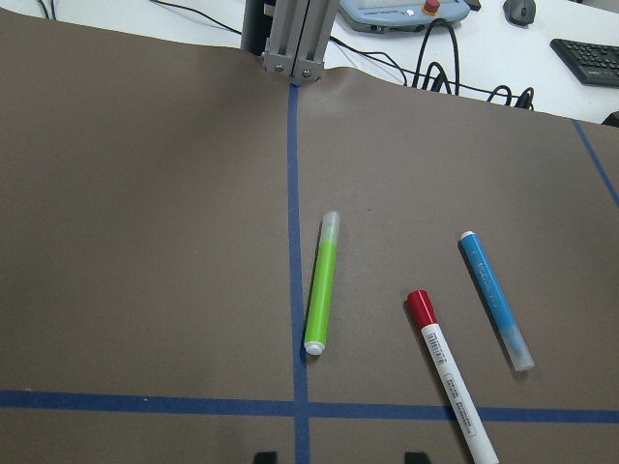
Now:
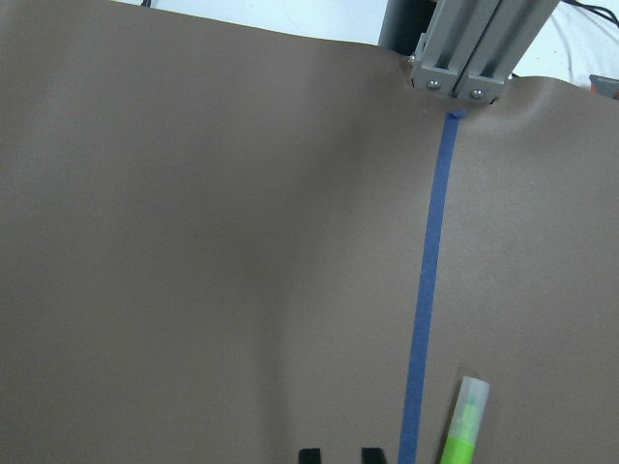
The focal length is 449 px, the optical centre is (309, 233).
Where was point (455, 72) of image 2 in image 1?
[290, 57]
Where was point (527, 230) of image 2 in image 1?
[349, 144]
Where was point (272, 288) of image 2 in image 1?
[186, 177]
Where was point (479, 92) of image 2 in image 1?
[307, 71]
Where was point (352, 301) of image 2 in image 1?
[244, 182]
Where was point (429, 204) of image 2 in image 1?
[287, 131]
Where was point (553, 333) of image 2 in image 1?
[374, 194]
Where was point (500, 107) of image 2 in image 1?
[322, 82]
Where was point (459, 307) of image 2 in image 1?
[315, 183]
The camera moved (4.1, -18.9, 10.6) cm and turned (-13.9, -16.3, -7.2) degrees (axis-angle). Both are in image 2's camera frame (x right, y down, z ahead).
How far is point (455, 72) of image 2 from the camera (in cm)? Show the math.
Same point in image 1: (290, 57)
Lens distortion: small
With the camera's turn undone = (290, 57) rotated by (13.9, 16.3, 7.2) degrees = (462, -88)
Shift in y = -88 − 72 = -160 px
Pixels from centre = -88 − 233 = -321 px
Depth = (focal length × move down − pixels from centre × move ahead) ÷ shift = (449 × (-18.9) − (-321) × 10.6) ÷ (-160) = (-8486.1 − (-3402.6)) ÷ (-160) = -5083.5 ÷ (-160) = 31.8 cm
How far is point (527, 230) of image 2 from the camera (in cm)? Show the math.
Same point in image 1: (349, 144)
Lens distortion: small
With the camera's turn undone = (349, 144) rotated by (13.9, 16.3, 7.2) degrees = (516, 26)
Shift in y = 26 − 230 = -204 px
Pixels from centre = 26 − 233 = -207 px
Depth = (focal length × move down − pixels from centre × move ahead) ÷ shift = (449 × (-18.9) − (-207) × 10.6) ÷ (-204) = (-8486.1 − (-2194.2)) ÷ (-204) = -6291.9 ÷ (-204) = 30.8 cm
